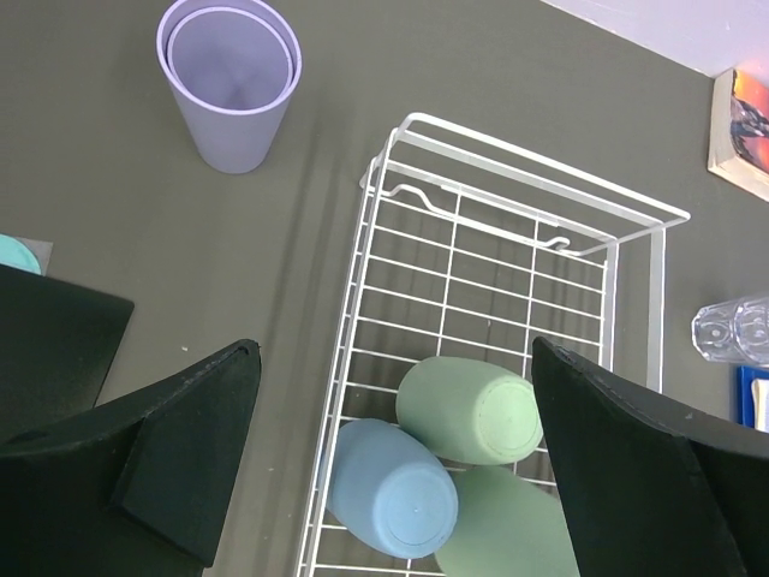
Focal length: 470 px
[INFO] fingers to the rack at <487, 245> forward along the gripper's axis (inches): 10.2
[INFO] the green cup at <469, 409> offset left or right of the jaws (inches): 1.8 right
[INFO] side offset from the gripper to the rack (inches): 3.7 right
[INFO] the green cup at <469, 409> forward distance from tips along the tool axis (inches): 1.8
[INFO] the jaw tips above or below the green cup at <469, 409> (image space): above
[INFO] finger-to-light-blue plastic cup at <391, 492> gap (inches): 5.6
